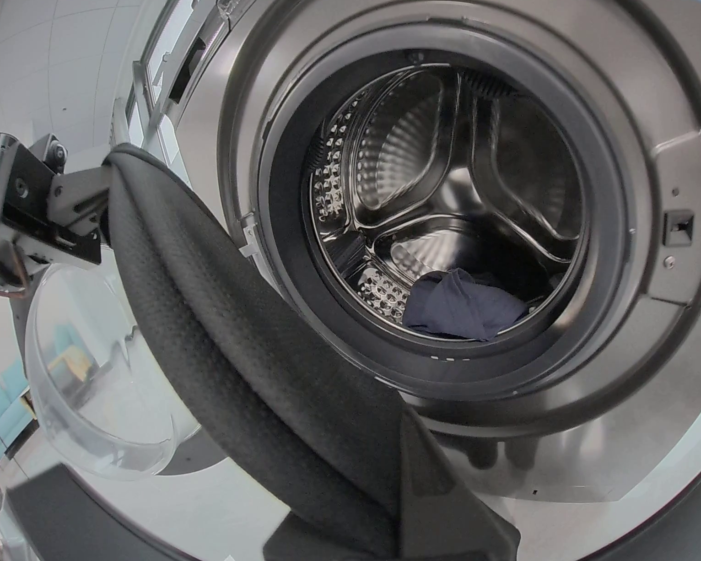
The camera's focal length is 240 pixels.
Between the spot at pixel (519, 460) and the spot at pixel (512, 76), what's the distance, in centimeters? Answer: Just about 36.6 centimeters.
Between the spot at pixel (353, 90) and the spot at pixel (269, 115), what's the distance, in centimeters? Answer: Just about 7.7 centimeters.
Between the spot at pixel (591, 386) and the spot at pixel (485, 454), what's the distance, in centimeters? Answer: Just about 17.0 centimeters.
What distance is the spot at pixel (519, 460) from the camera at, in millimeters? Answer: 199 millimeters.
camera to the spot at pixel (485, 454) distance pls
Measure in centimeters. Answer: Maybe 22.5 centimeters.
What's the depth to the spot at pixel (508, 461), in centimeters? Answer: The camera is 21.0 centimeters from the spot at pixel (508, 461).
